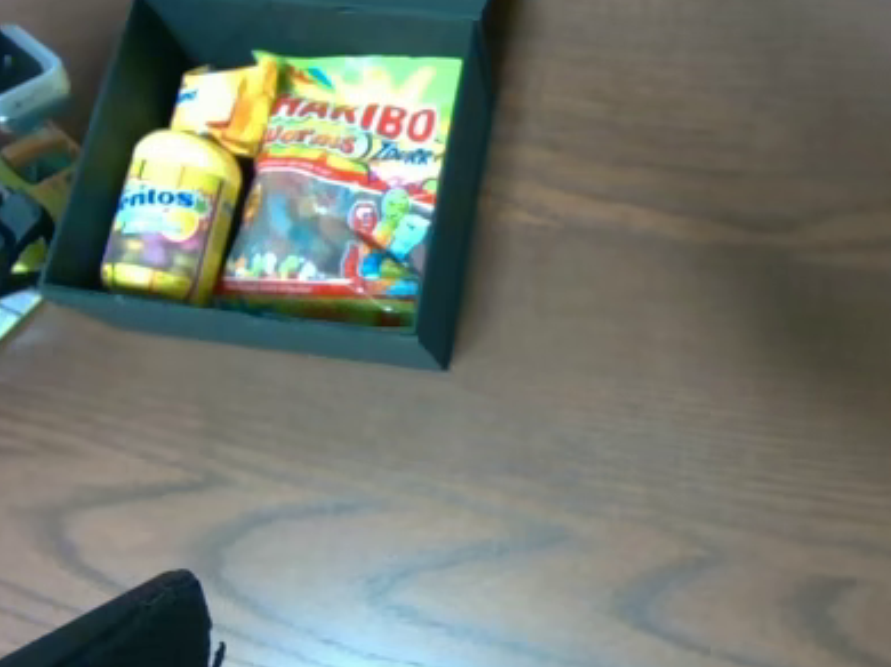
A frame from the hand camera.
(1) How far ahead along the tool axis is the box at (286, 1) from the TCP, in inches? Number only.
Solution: 15
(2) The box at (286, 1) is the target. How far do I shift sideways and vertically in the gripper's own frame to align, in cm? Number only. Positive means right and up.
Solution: -15, 8
